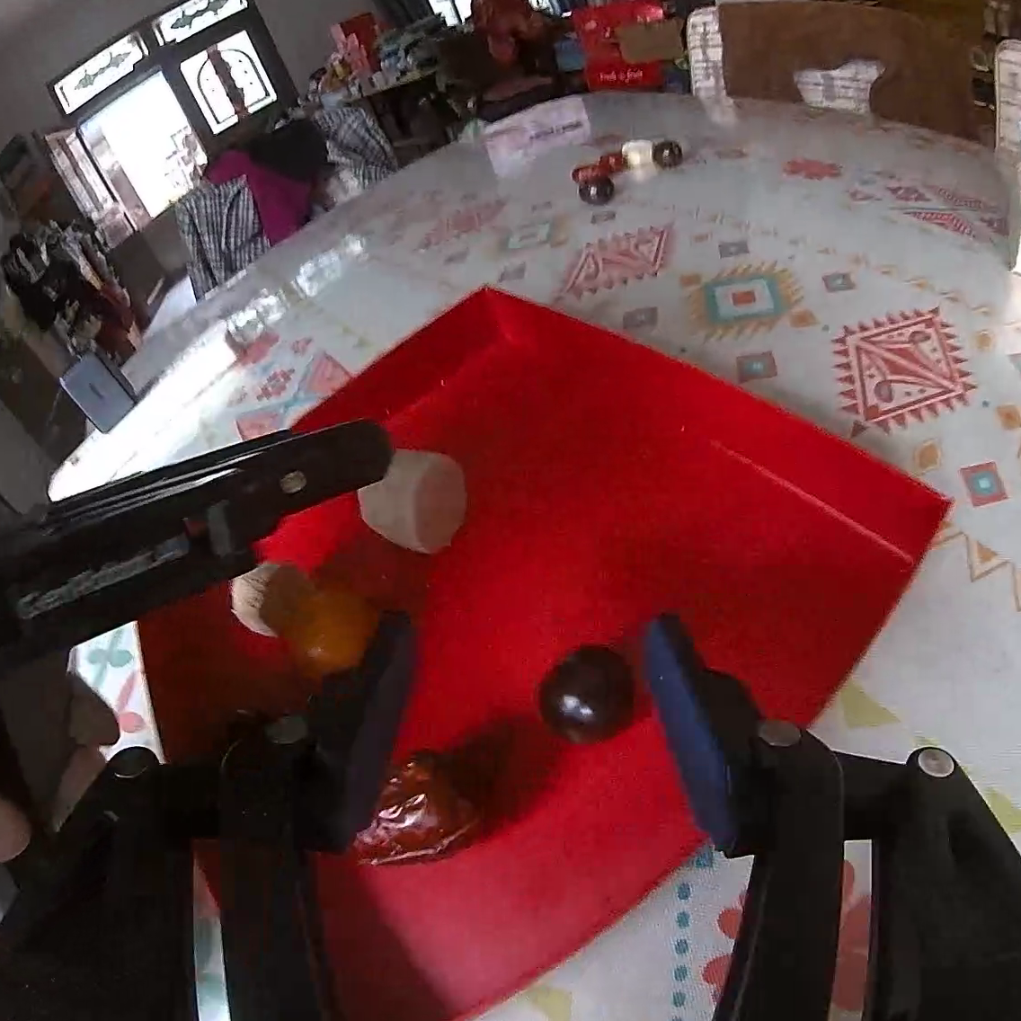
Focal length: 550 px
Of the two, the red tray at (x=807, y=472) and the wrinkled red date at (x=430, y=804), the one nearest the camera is the wrinkled red date.
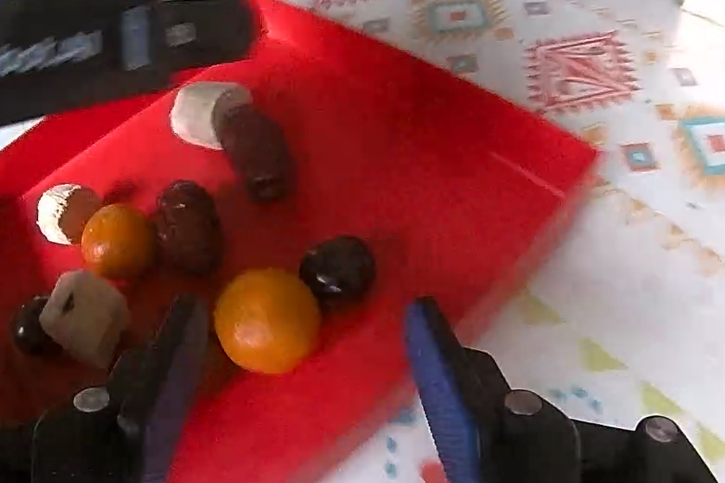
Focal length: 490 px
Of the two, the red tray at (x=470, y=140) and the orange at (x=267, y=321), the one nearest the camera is the orange.
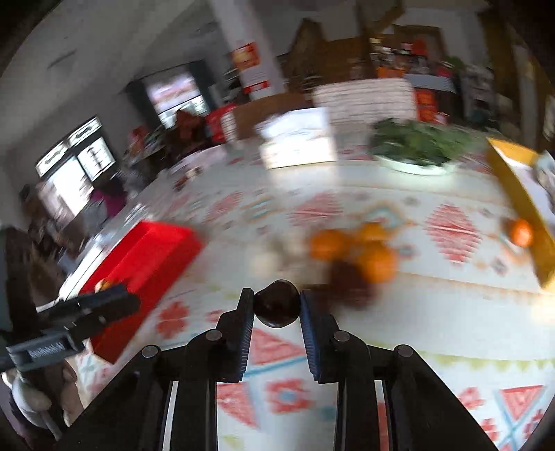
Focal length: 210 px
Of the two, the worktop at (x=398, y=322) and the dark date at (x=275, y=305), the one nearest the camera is the dark date.
